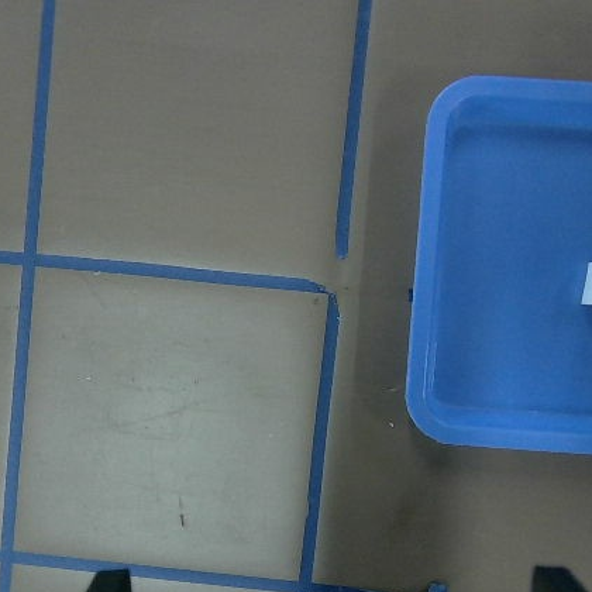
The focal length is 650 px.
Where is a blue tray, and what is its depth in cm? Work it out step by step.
Location: (551, 176)
Edges: (567, 452), (590, 83)
Size in the image = √((590 − 567)² + (452 − 83)²) = 370 px
Actual size ≈ 26.3 cm
Depth = focal length × actual size / size in the image = 650 × 26.3 / 370 = 46.2 cm
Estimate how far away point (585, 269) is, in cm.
49.6
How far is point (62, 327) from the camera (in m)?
0.51
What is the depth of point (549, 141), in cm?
49.1
